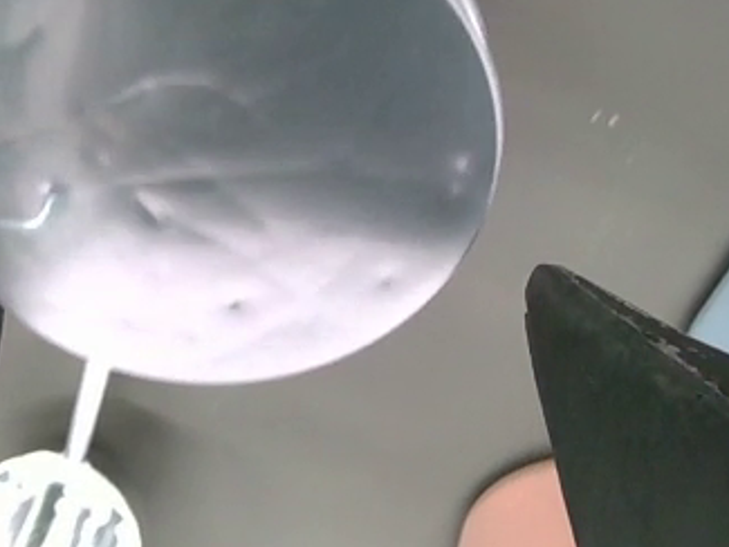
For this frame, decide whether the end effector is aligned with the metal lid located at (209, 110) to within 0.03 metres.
No
